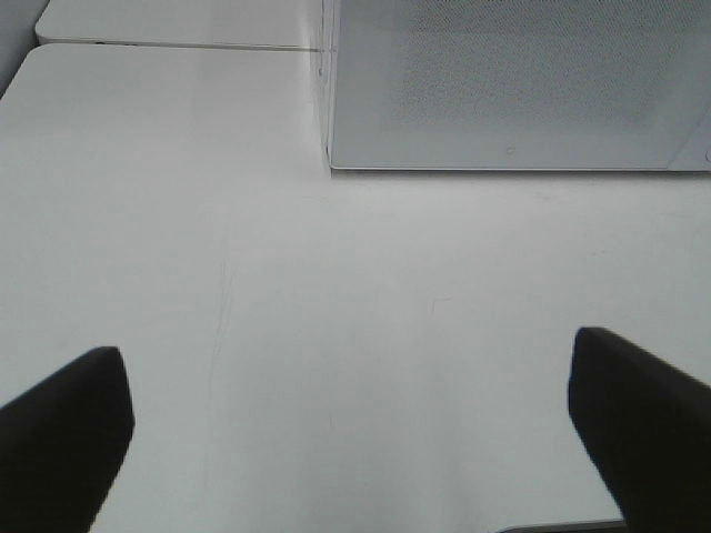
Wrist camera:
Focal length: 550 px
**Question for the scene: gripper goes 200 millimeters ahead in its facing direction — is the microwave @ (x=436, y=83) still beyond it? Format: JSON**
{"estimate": true}

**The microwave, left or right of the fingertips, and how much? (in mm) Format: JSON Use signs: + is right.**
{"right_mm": 77}

